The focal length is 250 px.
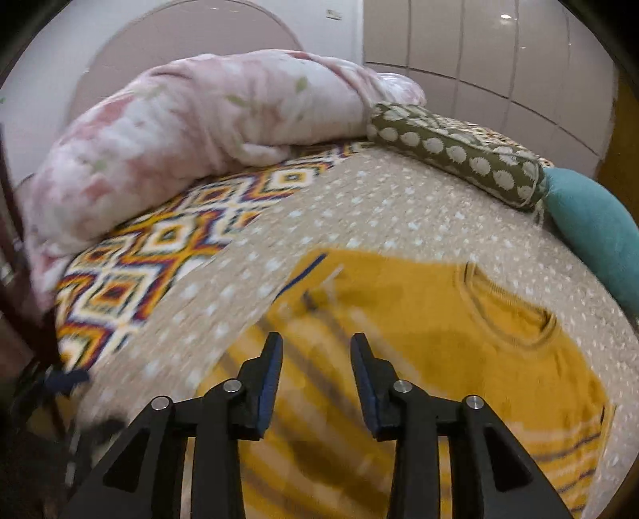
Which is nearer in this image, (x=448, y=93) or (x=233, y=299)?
(x=233, y=299)

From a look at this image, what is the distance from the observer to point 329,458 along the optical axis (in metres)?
0.130

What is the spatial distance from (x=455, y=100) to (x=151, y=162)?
2053mm

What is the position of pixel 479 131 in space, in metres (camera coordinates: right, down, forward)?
(0.729, -0.635, 0.762)

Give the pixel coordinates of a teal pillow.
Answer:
(595, 215)

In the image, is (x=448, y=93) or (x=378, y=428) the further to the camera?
(x=448, y=93)

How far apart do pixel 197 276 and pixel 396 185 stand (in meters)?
0.341

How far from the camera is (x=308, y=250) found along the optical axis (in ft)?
0.916

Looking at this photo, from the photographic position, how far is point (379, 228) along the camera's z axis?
31.0cm

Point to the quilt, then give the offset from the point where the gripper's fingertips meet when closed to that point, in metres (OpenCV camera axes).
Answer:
(380, 215), offset (0.090, -0.120, 0.199)

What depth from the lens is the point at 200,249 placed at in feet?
0.948

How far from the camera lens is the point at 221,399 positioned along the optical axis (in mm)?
69

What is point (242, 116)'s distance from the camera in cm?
34.4

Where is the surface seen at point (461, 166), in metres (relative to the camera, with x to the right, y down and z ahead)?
(0.287, -0.215, 0.386)

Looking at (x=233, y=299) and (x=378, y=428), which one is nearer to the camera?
(x=378, y=428)

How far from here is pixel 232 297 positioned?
239mm

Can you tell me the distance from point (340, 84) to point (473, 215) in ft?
1.285

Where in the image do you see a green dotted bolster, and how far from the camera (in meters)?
[459, 151], 0.372 meters

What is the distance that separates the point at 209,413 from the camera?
0.062m

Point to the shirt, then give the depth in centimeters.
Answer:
(439, 339), 18.4 centimeters

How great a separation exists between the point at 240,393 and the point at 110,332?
24.4 centimetres
